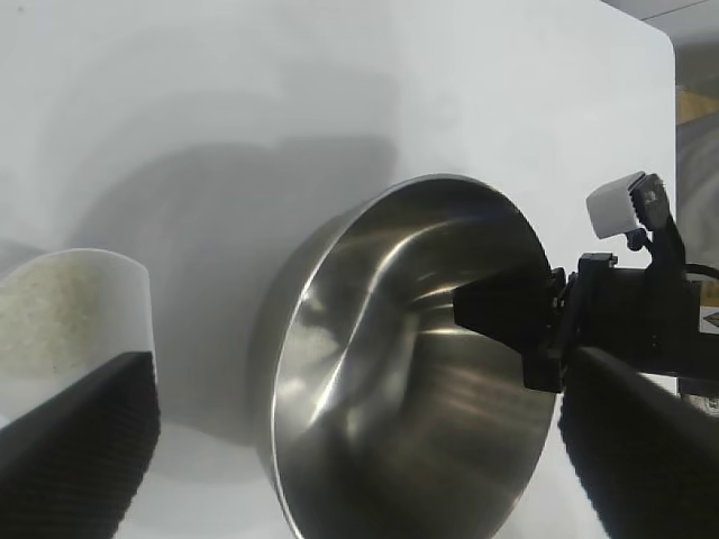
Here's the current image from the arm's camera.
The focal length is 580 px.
Quick one: depth of the point at (516,311)? Report lengths in millimetres. approximately 369 mm
Estimate the camera's range to the grains at (57,309). Report lengths in millimetres. approximately 296 mm
Estimate the distance from the camera to the bowl at (394,371). Report lengths in millimetres. approximately 444 mm
How far does the point at (694,54) lie from the point of view of this shot? Report lengths in millimetres. approximately 811 mm
